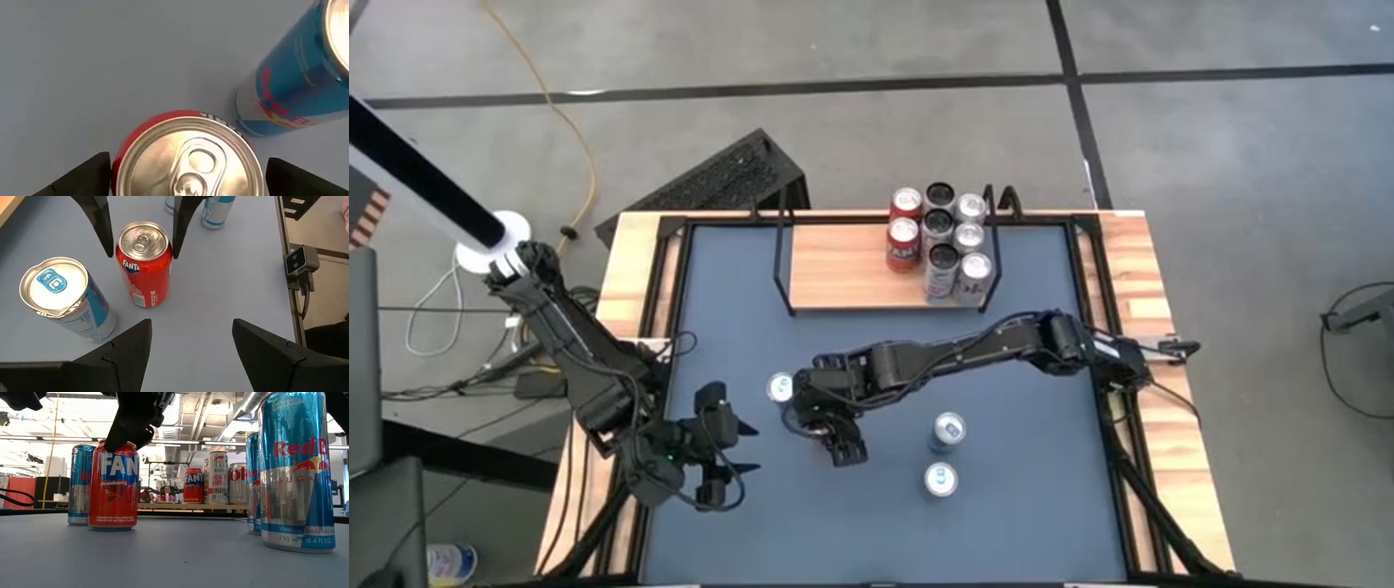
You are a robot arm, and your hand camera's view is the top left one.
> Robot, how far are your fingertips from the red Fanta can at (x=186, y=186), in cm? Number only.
1.2
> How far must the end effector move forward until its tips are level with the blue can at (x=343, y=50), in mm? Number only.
7
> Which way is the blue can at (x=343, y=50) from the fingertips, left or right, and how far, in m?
right 0.058
